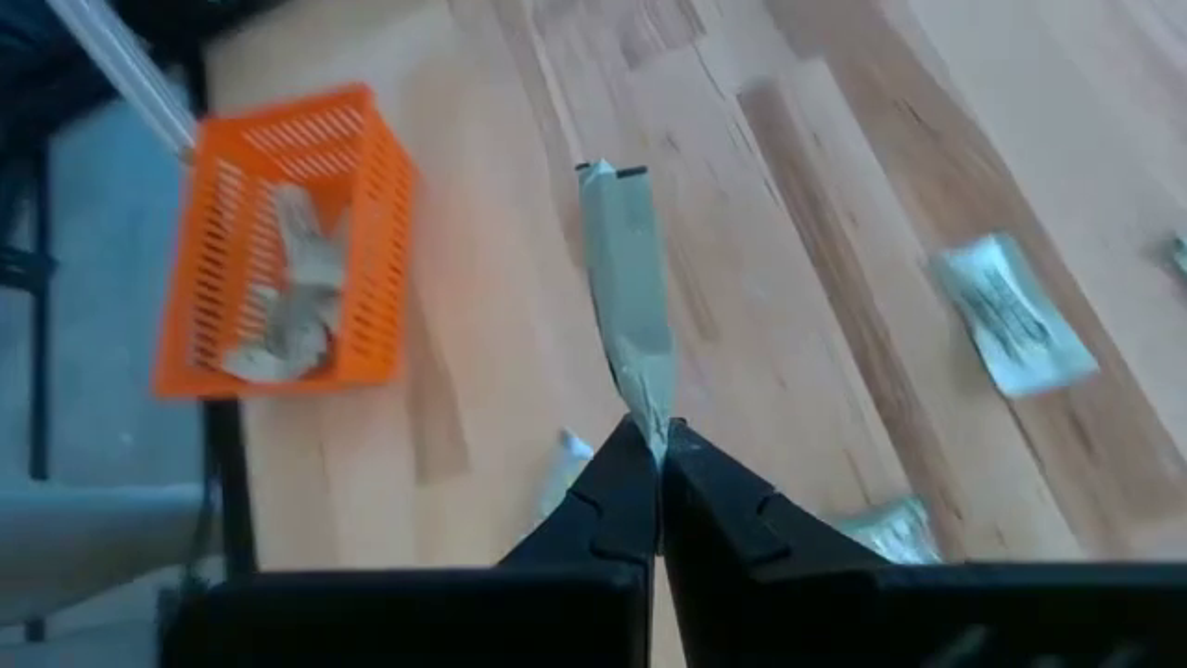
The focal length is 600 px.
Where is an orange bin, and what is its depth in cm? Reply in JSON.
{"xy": [316, 141], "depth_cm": 32.9}
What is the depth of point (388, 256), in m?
0.310
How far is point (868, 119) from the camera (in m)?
0.272
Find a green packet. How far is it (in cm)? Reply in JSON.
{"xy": [1035, 359], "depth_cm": 22.8}
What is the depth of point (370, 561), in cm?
29.6
